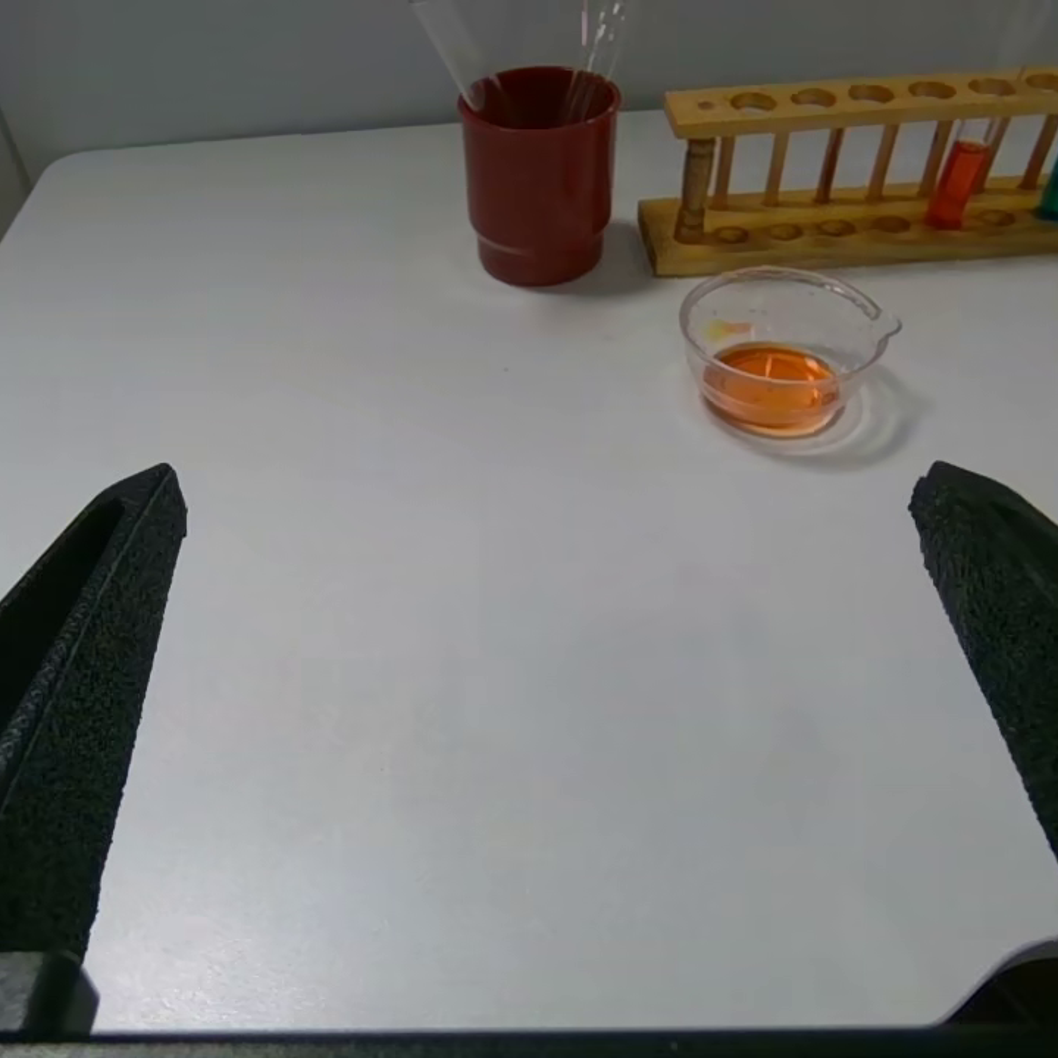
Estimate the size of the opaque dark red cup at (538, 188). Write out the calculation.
Physical size ≈ 11.5 cm
Edge pixels: (538, 68), (538, 285)
Size in pixels = 285 − 68 = 217 px
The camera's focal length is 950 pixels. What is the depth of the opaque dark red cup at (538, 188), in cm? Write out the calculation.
Distance from the camera = focal length × physical size / size in pixels = 950 × 11.5 / 217 = 50.3 cm
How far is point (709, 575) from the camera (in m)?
0.366
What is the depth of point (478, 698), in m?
0.333
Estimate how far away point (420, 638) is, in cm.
35.3
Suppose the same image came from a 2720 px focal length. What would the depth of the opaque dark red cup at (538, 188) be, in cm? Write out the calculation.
Distance from the camera = focal length × physical size / size in pixels = 2720 × 11.5 / 217 = 144.1 cm
